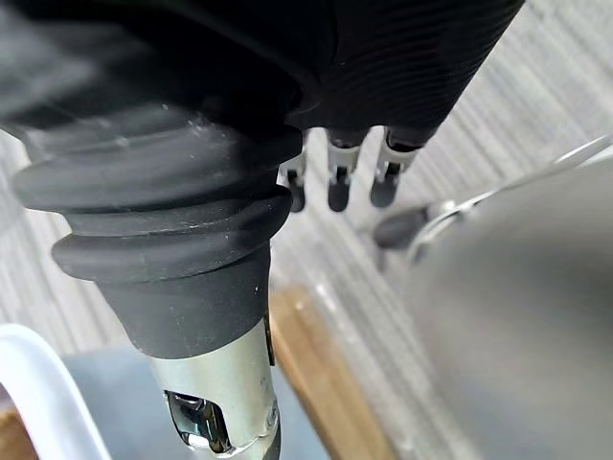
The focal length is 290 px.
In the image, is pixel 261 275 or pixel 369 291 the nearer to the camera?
pixel 261 275

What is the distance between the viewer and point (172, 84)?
0.04 metres

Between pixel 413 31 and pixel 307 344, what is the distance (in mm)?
562

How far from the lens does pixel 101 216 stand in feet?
0.18

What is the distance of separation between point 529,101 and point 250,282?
64.5 centimetres

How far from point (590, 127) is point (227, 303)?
0.67m

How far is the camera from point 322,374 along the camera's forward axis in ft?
1.79

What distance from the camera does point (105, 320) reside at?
0.82 meters

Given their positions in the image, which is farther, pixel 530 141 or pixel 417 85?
pixel 530 141

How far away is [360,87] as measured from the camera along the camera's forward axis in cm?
8.5

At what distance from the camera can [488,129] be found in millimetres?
512

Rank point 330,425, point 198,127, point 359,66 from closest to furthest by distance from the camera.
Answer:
point 198,127 → point 359,66 → point 330,425

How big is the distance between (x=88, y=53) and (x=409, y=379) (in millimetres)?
631

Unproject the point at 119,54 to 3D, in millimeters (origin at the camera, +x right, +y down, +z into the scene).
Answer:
(-25, -27, 40)

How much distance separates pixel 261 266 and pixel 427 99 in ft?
0.25

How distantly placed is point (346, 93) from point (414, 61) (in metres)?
0.02

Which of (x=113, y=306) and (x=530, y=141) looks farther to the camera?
(x=530, y=141)

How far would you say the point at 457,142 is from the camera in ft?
1.72

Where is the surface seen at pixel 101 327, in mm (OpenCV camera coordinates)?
(-570, 242, 832)

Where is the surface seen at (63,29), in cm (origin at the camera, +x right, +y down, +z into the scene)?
(-3.1, -2.8, 3.7)

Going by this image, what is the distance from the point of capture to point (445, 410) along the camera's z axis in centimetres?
52.7

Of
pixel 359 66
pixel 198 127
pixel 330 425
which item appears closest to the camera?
pixel 198 127

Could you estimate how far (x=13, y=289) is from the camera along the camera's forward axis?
0.97 metres
